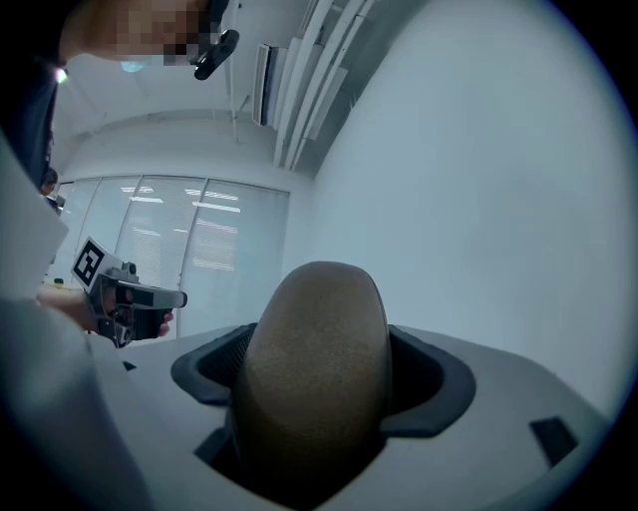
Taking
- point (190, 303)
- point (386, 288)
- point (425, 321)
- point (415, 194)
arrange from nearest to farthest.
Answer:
point (425, 321) < point (415, 194) < point (386, 288) < point (190, 303)

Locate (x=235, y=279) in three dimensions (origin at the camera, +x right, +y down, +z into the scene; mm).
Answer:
(-912, 290, 1514)

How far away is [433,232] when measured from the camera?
1.227ft

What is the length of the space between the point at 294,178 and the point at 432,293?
2.106 meters

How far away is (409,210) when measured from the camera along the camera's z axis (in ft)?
1.529

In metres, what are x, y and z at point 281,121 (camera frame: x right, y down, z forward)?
(-0.394, -1.389, 1.258)

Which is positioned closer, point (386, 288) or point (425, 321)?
point (425, 321)

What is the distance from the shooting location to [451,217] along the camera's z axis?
32.1 centimetres

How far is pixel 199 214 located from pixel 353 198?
1751mm

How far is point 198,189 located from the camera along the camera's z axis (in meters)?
1.526

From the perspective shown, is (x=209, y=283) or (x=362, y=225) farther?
(x=209, y=283)

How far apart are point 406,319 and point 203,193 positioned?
7.455 ft

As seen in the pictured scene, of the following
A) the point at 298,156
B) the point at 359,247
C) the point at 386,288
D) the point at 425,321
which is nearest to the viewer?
the point at 425,321

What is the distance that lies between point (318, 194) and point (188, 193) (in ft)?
5.413

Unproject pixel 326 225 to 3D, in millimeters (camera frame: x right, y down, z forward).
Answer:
(62, -241, 1259)

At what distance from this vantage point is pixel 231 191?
1670mm

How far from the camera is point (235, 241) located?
1.590m

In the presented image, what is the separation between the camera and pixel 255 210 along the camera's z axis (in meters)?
1.730

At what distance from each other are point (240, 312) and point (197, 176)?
5.929 ft

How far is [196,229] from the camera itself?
4.777 feet

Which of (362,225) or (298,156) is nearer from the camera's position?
(362,225)

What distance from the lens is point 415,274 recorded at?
0.417m

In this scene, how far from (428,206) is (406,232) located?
0.372 feet
